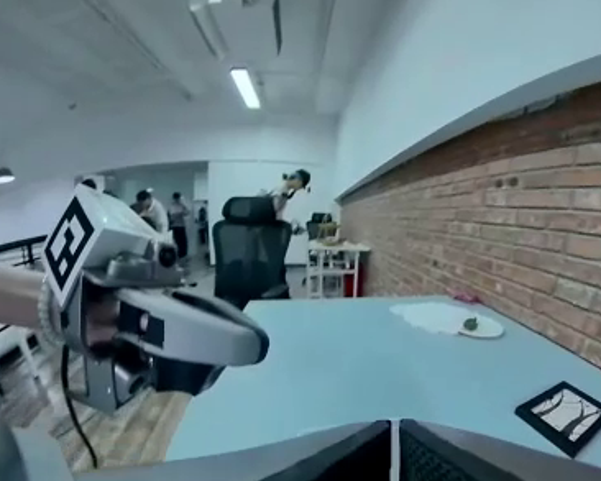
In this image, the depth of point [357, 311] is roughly 27 inches.
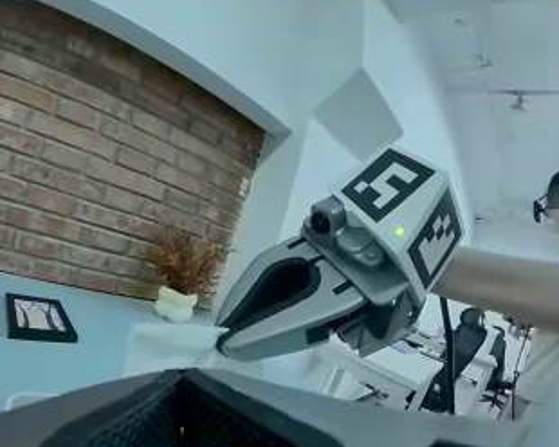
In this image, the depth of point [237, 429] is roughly 3 inches.
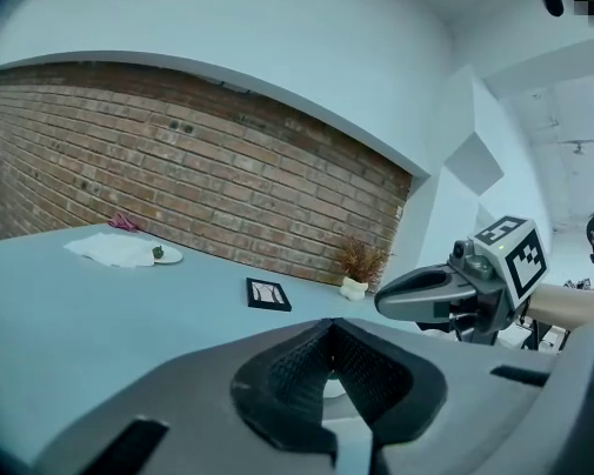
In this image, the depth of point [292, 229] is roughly 29 inches.
